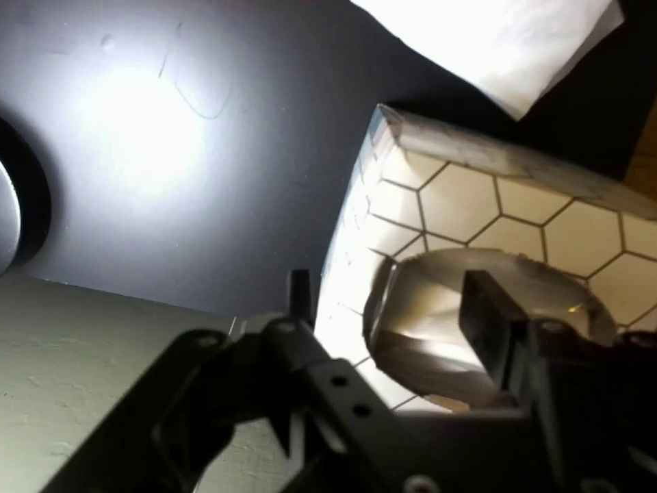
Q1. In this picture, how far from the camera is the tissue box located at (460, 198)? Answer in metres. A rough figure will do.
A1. 0.17 m.

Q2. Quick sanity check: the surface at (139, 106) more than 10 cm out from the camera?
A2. Yes.

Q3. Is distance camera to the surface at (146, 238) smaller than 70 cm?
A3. Yes.

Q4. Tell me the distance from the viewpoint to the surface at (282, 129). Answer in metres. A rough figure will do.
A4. 0.30 m.

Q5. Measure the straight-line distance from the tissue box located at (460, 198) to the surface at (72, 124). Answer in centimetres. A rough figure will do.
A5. 25 cm.

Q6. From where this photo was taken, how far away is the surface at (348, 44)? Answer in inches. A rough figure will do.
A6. 11 in.

